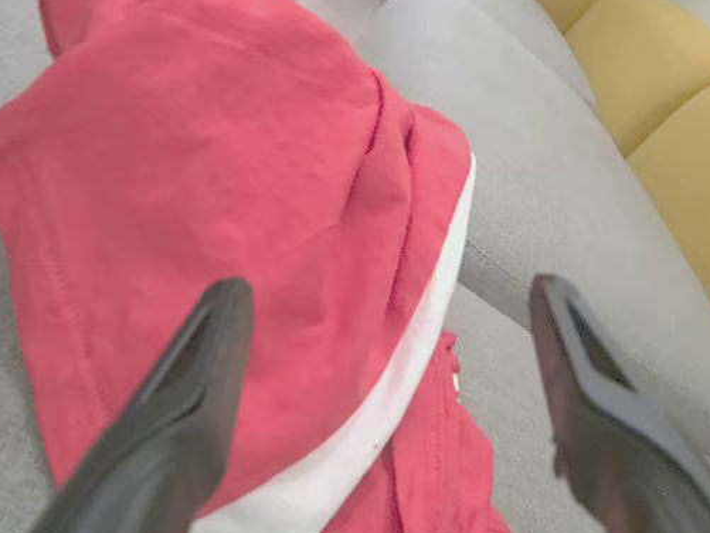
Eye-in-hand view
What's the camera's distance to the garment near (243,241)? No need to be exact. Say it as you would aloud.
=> Twenty-one centimetres
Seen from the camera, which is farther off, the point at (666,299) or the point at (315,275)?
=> The point at (666,299)
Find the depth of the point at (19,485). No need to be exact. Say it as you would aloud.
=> Nineteen centimetres
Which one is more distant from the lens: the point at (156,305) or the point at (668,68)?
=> The point at (668,68)
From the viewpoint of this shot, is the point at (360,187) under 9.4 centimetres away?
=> No
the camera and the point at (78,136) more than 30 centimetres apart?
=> No
